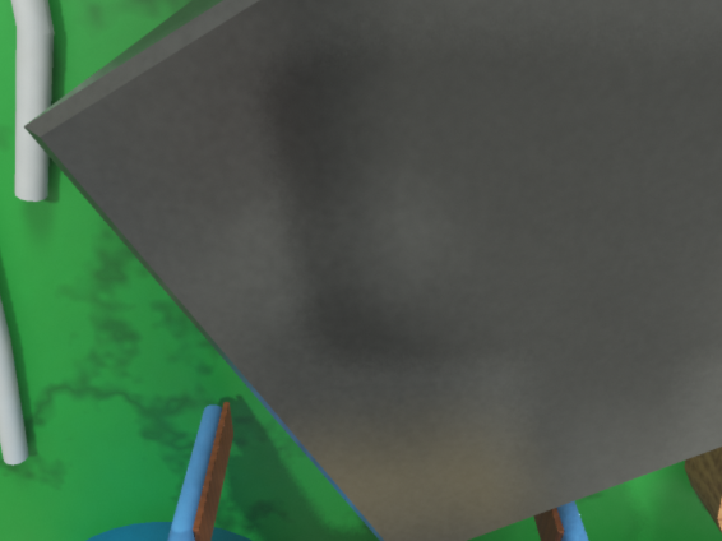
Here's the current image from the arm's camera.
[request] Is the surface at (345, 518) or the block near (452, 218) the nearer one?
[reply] The block near (452, 218)
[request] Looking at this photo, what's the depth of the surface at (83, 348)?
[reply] 15.9 centimetres
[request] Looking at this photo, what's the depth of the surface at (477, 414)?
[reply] 5.7 centimetres
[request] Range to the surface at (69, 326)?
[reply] 15.5 centimetres
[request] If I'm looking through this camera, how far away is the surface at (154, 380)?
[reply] 16.6 centimetres
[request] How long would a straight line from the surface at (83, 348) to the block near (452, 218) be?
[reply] 14.0 centimetres
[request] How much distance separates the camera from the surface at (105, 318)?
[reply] 15.4 centimetres
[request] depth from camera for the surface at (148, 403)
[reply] 17.0 centimetres
